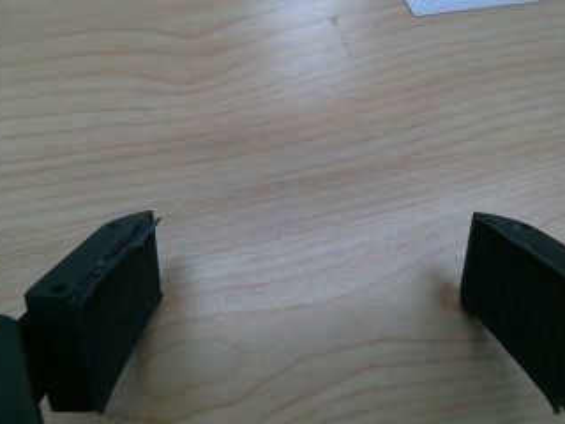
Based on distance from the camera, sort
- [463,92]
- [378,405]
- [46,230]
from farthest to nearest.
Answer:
[463,92] → [46,230] → [378,405]

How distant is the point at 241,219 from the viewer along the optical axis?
0.374 ft

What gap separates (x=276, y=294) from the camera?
104 mm

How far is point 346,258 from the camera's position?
0.356ft

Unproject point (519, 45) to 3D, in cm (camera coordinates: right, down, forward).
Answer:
(9.4, -6.6, 15.2)

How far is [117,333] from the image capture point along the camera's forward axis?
71 millimetres

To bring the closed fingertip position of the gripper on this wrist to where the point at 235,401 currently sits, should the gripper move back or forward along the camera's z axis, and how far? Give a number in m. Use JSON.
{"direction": "back", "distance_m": 0.023}

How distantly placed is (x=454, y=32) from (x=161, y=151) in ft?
0.410

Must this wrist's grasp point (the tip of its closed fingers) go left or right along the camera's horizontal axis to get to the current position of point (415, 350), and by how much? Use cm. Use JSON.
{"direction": "right", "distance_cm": 2.6}

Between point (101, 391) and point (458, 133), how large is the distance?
12.6 centimetres

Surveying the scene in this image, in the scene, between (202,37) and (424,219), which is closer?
(424,219)

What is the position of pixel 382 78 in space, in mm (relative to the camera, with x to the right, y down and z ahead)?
(37, -49, 142)

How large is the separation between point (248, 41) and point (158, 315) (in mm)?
109

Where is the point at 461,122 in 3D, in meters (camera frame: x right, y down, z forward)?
(0.062, -0.031, 0.133)

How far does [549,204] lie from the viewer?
0.118 metres

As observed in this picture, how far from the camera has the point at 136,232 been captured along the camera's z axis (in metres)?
0.081

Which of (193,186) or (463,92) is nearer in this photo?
(193,186)

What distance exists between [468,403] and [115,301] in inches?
3.29

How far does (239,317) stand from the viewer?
0.101 metres

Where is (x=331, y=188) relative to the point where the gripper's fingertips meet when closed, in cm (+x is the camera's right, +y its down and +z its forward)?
(0.7, -1.5, 0.6)

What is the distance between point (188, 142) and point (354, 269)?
0.068 meters

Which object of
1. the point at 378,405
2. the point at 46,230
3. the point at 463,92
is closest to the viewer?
the point at 378,405

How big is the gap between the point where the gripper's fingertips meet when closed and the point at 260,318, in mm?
28

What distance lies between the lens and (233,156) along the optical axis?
0.409ft

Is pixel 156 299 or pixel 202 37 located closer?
pixel 156 299

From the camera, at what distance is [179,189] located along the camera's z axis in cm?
11.8
